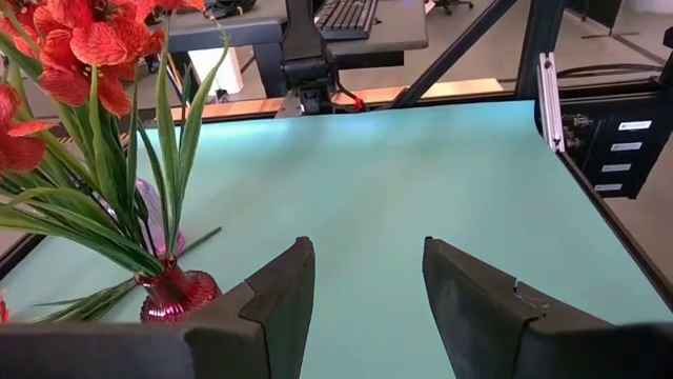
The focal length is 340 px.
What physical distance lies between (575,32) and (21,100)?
411.1 centimetres

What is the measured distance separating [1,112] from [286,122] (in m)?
0.53

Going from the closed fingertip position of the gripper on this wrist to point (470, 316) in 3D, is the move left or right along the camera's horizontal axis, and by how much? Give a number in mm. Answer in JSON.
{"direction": "right", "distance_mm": 19}

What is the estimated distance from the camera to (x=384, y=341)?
302 millimetres

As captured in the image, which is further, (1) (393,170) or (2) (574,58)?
(2) (574,58)

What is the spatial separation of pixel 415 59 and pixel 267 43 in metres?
0.37

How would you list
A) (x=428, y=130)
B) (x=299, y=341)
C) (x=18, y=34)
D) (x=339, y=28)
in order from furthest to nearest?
1. (x=339, y=28)
2. (x=428, y=130)
3. (x=18, y=34)
4. (x=299, y=341)

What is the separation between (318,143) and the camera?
1.927 feet

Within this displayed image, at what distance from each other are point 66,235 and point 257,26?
0.74 metres

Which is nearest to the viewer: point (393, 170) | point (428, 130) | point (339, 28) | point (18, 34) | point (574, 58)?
point (18, 34)

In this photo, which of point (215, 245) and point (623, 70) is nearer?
point (215, 245)

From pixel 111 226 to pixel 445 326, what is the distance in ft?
0.65

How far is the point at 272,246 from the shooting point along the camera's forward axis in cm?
41.1

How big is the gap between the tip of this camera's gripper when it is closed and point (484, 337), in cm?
4.6

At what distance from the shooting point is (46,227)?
180 mm

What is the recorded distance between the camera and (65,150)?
17.8cm

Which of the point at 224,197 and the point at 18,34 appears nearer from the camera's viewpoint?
the point at 18,34

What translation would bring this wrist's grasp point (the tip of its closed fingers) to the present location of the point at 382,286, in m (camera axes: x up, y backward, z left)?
(-0.077, -0.238, -0.034)

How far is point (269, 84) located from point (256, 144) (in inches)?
14.29

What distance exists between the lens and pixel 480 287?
0.07 meters

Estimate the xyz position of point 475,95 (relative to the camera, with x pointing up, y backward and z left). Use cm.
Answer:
(18.1, -63.1, -25.4)

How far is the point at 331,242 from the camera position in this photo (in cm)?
40.5

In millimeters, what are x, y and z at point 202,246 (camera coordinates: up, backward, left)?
(-68, -428, 172)

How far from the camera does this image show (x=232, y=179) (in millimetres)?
536

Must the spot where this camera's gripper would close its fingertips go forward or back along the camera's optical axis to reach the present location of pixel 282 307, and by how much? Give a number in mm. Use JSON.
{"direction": "back", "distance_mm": 41}

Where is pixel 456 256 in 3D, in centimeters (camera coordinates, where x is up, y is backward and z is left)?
(-1.7, -8.9, -3.1)

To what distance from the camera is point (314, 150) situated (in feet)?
1.87
